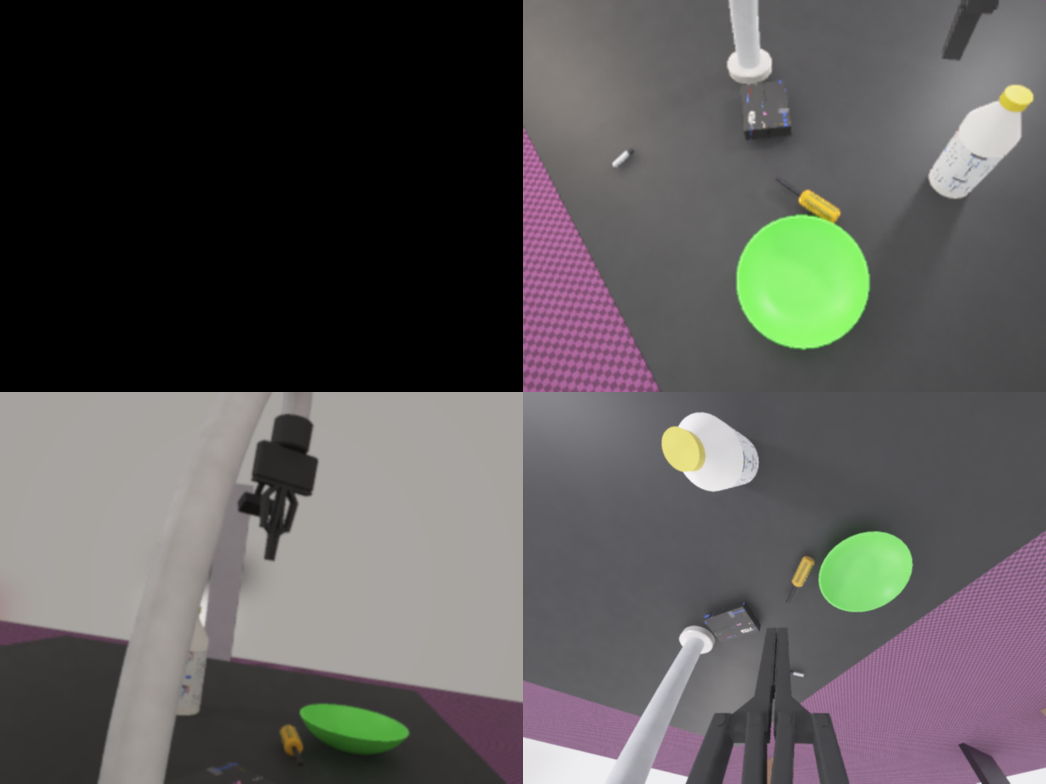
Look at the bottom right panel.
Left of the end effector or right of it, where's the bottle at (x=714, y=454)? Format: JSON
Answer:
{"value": "left"}
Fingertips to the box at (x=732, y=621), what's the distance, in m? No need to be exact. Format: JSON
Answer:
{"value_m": 0.36}
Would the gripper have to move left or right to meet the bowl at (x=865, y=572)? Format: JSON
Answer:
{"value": "right"}
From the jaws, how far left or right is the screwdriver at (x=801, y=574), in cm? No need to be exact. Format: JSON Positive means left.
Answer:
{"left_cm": -3}
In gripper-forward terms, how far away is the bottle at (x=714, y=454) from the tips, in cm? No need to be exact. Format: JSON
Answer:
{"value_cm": 13}
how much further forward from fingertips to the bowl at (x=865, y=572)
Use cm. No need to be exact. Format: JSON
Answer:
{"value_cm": 27}
